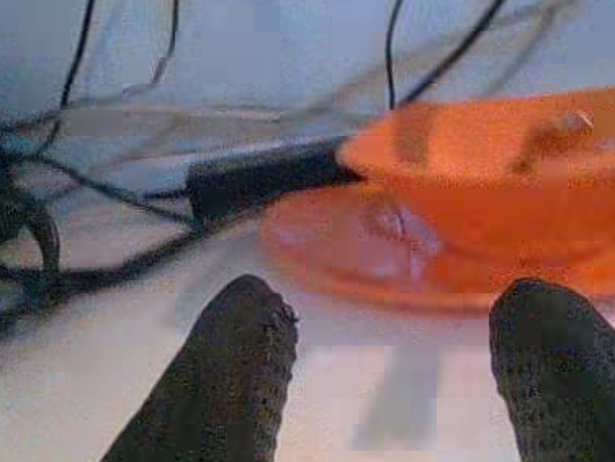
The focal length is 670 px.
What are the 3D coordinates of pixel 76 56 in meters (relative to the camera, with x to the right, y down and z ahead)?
(-0.171, -0.129, 0.506)

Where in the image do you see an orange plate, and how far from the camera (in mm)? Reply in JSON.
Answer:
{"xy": [463, 259], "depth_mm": 305}

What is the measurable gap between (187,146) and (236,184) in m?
0.08

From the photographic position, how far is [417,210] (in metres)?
0.29

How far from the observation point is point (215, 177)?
468mm

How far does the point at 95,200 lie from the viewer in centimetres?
51.5

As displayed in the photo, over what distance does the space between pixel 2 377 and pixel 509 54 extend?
401mm

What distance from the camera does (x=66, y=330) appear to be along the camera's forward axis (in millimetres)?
320

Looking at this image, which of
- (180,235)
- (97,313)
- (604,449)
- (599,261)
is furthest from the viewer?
(180,235)

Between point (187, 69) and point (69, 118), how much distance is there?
99 millimetres

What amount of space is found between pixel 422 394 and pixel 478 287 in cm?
6.2

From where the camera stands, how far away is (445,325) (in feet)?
0.86

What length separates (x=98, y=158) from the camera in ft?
1.72

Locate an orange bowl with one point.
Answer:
[545,177]

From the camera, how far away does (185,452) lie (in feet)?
0.21

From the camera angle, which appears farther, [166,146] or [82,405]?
[166,146]

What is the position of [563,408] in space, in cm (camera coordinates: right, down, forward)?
(2.9, 2.0, 7.2)

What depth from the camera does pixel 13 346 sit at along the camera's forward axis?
312 mm

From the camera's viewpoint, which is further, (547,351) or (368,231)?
(368,231)
